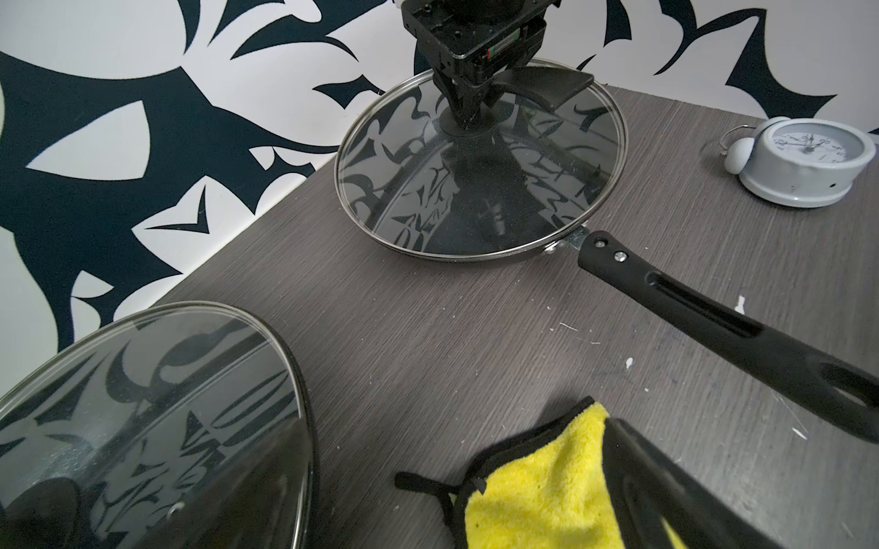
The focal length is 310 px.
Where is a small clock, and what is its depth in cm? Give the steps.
Location: (798, 163)
Endpoints: (794, 206), (799, 118)
Size in pixels = sqrt((799 - 794)^2 + (206 - 118)^2) = 88 px
Real size: about 9.1 cm
Depth = focal length * real size / size in pixels = 310 * 9.1 / 88 = 32.1 cm
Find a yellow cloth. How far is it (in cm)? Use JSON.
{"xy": [541, 506], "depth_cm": 21.0}
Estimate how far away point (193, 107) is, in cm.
38.3
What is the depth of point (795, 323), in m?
0.27
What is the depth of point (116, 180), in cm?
36.0
